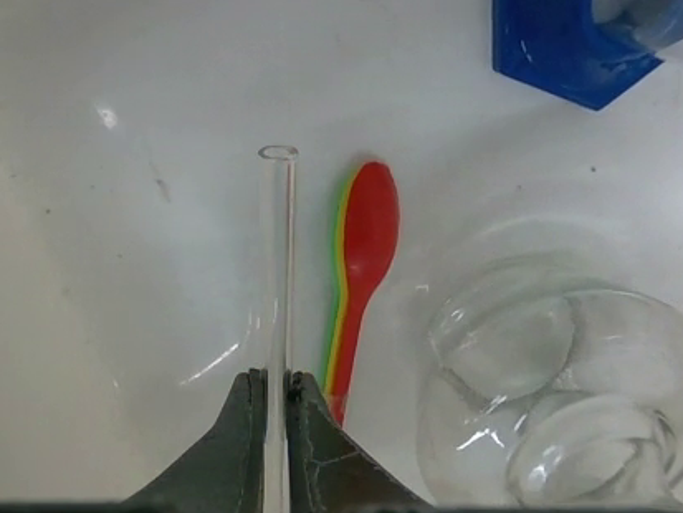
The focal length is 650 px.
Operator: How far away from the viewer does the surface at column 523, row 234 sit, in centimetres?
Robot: Around 19 cm.
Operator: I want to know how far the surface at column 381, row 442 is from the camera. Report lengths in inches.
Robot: Close to 9 in.
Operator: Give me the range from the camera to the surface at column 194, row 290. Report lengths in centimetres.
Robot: About 18 cm from the camera.
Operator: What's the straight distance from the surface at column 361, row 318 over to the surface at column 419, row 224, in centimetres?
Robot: Roughly 3 cm in a straight line.
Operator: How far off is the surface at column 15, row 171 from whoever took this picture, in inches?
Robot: The camera is 6 in from the surface at column 15, row 171.
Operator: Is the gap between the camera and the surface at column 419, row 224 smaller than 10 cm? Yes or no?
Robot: No
